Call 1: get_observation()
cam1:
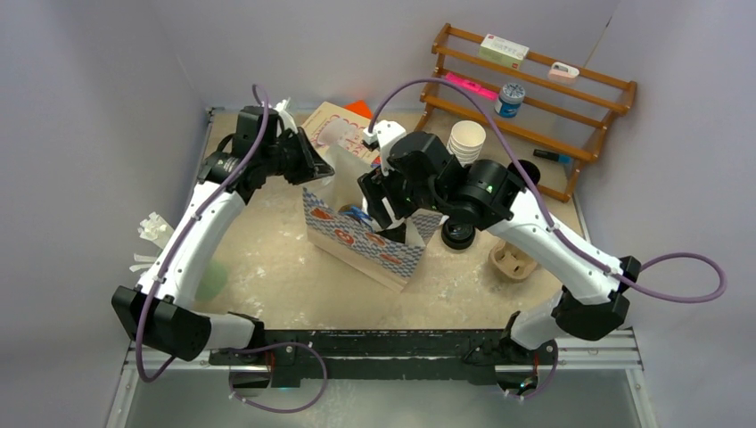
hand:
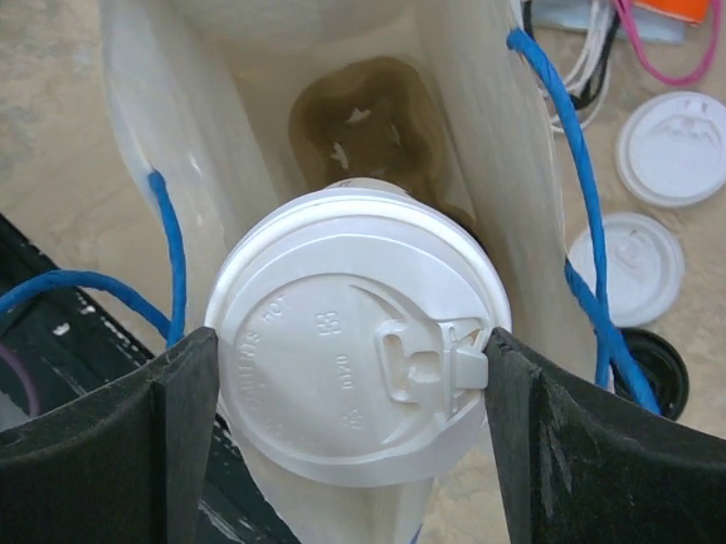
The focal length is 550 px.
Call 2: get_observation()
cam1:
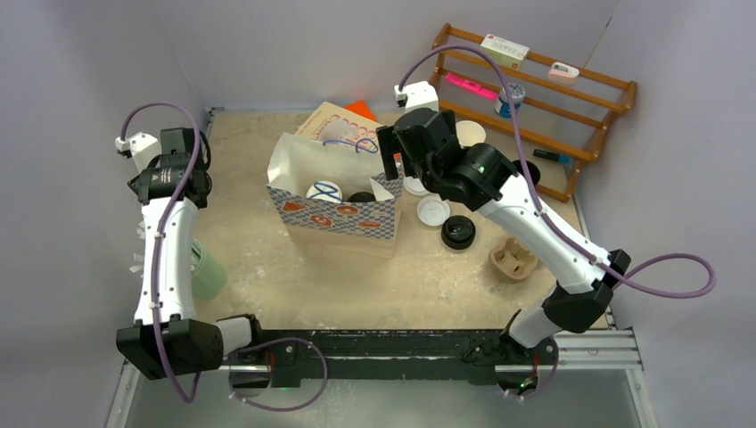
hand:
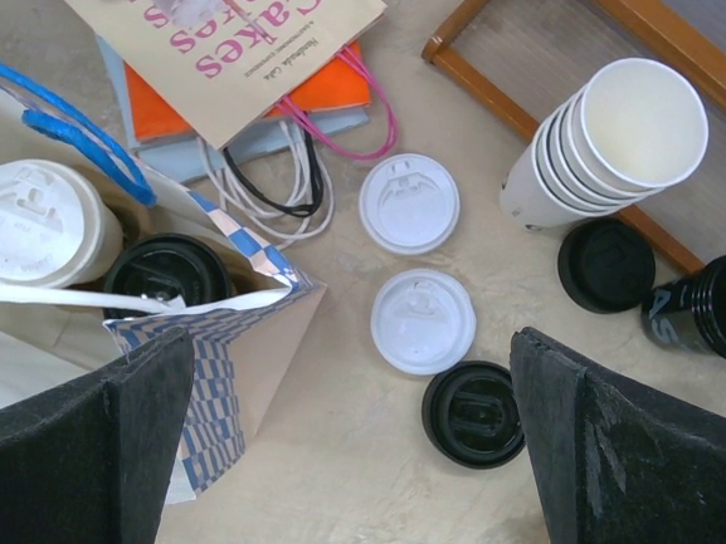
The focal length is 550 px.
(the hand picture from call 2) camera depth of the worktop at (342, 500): 46 centimetres.
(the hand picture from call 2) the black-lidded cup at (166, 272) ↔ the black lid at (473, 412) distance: 26 centimetres.
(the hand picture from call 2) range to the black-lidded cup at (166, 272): 36 centimetres.
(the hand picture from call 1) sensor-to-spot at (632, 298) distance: 45 centimetres.
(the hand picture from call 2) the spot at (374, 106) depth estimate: 52 centimetres.
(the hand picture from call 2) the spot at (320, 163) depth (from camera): 50 centimetres.
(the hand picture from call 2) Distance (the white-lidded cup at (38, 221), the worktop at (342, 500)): 32 centimetres.
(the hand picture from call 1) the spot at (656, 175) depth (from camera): 43 centimetres.
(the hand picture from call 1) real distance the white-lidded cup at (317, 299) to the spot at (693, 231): 43 centimetres.
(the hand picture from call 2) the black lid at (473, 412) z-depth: 45 centimetres.
